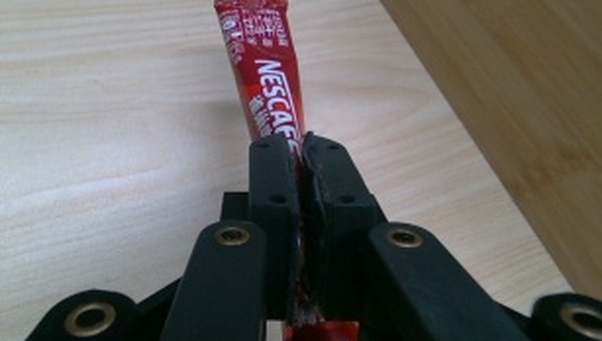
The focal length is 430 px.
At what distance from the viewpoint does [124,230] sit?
134mm

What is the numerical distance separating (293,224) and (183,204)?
7.7 centimetres

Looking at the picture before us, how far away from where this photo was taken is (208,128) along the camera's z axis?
0.163 m

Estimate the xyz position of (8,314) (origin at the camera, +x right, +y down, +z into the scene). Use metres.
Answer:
(-0.082, 0.041, 0.113)

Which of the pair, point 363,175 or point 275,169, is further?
point 363,175

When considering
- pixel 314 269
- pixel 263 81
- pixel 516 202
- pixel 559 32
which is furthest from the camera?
pixel 516 202

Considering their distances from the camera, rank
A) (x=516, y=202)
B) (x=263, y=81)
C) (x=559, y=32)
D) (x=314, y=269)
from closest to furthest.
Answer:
(x=314, y=269) < (x=263, y=81) < (x=559, y=32) < (x=516, y=202)

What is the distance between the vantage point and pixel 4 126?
0.139 metres

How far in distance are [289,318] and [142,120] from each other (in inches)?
4.12

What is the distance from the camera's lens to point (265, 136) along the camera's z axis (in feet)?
0.348

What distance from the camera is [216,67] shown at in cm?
17.9

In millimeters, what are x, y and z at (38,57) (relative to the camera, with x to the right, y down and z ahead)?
(-105, -45, 157)

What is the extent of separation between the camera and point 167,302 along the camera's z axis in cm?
6.8

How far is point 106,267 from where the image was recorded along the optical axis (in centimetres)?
12.7

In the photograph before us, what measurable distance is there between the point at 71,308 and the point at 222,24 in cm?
9.9

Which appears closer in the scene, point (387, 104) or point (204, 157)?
point (204, 157)

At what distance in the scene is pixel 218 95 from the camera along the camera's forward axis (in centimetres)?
17.2

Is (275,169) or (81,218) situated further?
(81,218)

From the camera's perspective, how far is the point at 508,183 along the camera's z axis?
0.186 m

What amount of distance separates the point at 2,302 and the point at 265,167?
90 mm

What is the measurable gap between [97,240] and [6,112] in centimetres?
6.1

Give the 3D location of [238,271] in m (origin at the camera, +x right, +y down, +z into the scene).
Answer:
(-0.009, 0.015, 0.063)

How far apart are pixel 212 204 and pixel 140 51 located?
7.7 cm
